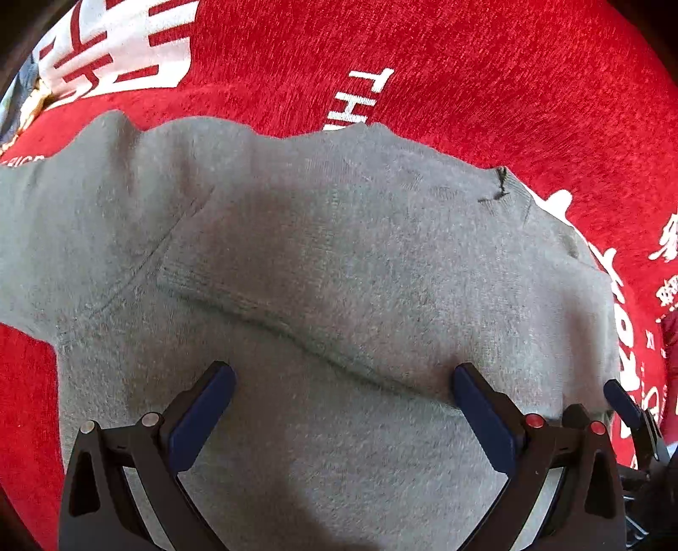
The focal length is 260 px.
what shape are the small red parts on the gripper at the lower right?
round, like small discs

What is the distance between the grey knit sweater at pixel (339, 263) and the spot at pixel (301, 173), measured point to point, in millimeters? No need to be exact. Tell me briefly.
It's about 64 mm.

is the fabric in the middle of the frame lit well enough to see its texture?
Yes, it's lit well enough that the fine knit texture shows.

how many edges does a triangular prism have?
nine

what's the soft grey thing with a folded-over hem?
a knit sweater

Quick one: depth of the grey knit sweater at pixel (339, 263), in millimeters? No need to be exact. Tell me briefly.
It's roughly 125 mm from the lens.

